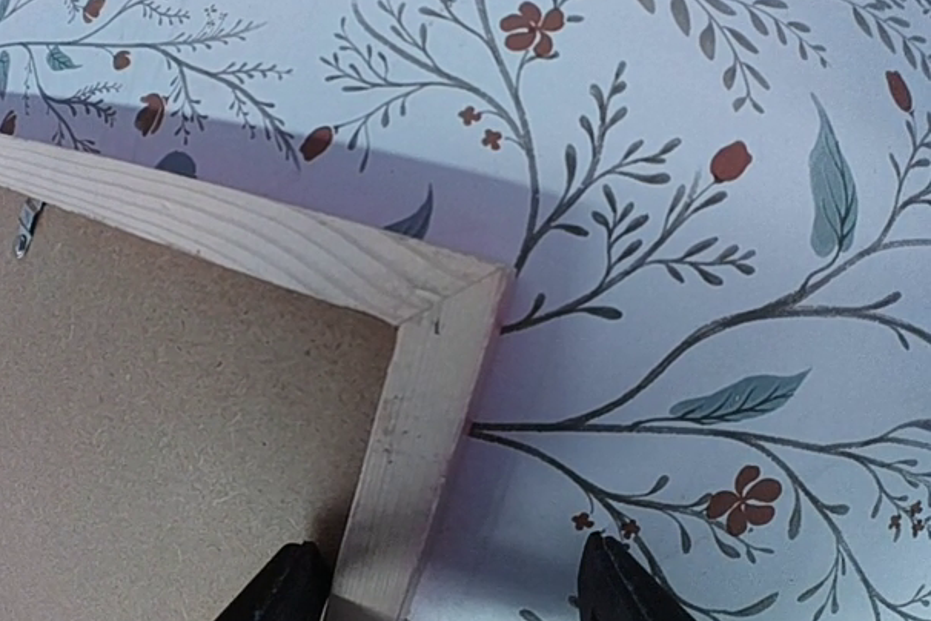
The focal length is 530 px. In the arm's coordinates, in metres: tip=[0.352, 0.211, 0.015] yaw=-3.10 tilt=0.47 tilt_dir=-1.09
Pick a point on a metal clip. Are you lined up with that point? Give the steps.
Metal clip: at (31, 209)
Going straight down, the gripper lands at: (459, 546)
Gap right in the image ≈ -0.119 m
Gap up in the image ≈ 0.081 m
Image right, in the arm's axes = (cos(yaw), sin(yaw)) = (cos(-3.10), sin(-3.10)) = (-0.999, -0.042)
Image up, in the arm's axes = (-sin(yaw), cos(yaw)) = (0.042, -0.999)
Move = gap right × image right + gap up × image up = -0.119 × (-0.999, -0.042) + 0.081 × (0.042, -0.999) = (0.122, -0.076) m
New position = tip + move = (0.352, 0.211) + (0.122, -0.076) = (0.474, 0.135) m
Length of the move = √(0.122² + (-0.076)²) = 0.144 m
Lined up (within 0.02 m)? 0.144 ≥ 0.02, so no
